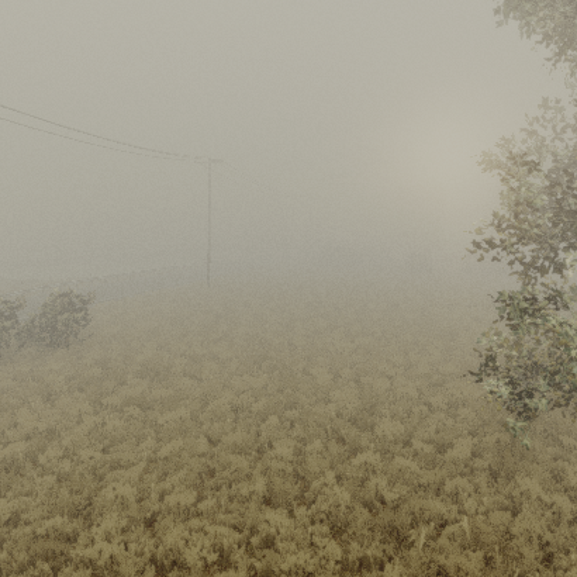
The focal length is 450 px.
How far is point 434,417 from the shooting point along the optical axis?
42.1ft

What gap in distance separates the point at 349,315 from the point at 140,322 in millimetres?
12259

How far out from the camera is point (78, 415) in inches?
540

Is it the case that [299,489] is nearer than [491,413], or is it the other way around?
[299,489]

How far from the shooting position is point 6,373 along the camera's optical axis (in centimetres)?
1708

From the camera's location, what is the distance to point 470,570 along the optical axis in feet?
22.6

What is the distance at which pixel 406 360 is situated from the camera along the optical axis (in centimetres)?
1845

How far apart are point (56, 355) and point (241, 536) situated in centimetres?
1435

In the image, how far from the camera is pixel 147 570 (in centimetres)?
811

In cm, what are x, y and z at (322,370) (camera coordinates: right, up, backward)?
(127, -284, -1633)

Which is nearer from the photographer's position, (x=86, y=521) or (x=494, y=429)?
(x=86, y=521)

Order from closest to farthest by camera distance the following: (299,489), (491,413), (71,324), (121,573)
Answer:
(121,573) → (299,489) → (491,413) → (71,324)

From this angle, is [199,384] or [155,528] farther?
[199,384]

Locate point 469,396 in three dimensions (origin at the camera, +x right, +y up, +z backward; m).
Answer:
(5.74, -3.33, -14.36)

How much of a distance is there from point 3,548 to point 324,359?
11.8 m

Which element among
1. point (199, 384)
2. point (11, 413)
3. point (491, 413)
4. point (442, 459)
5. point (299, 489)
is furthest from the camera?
point (199, 384)

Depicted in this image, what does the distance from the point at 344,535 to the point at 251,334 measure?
15943 millimetres

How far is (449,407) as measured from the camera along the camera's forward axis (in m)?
14.0

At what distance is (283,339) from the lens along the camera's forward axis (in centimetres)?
2136
